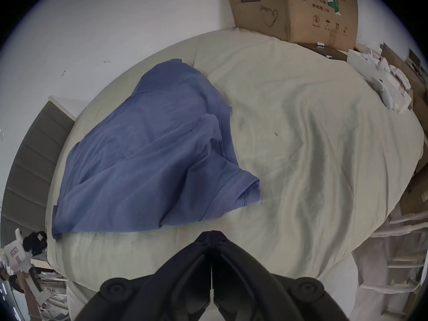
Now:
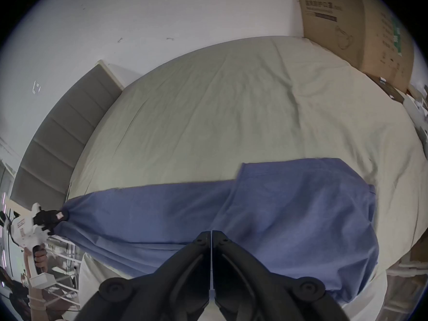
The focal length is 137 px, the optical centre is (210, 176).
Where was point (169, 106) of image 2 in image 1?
[101, 133]
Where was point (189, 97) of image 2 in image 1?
[114, 120]
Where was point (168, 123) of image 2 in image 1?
[99, 149]
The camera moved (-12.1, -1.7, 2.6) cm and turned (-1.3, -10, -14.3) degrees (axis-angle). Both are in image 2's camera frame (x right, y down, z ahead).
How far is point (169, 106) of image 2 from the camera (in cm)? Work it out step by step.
Match in image 1: (101, 133)
Lens distortion: too large to triangulate
Estimated depth ≈ 35.4 cm
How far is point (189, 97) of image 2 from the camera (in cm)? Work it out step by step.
Match in image 1: (114, 120)
Lens distortion: too large to triangulate
Estimated depth ≈ 33.9 cm
